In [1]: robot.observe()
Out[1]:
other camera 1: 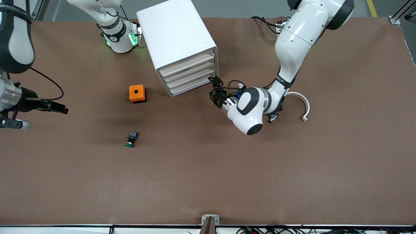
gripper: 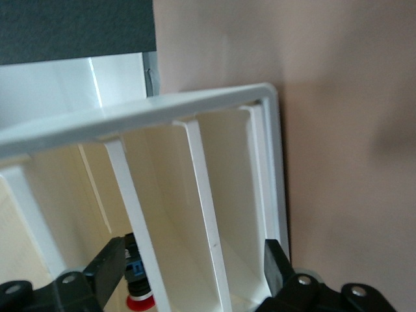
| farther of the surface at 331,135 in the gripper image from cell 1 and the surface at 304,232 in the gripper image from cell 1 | The surface at 304,232 in the gripper image from cell 1. |
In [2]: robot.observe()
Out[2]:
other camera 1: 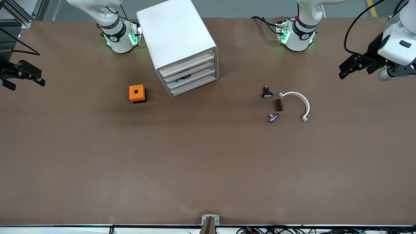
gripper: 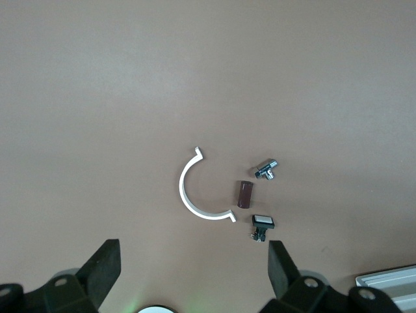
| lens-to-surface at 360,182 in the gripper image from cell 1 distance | 0.191 meters. |
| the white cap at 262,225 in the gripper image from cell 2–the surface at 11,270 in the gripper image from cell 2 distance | 0.675 meters. |
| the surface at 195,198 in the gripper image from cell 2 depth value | 0.623 meters. |
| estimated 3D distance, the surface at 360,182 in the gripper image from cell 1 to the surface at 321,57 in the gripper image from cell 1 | 0.100 meters. |
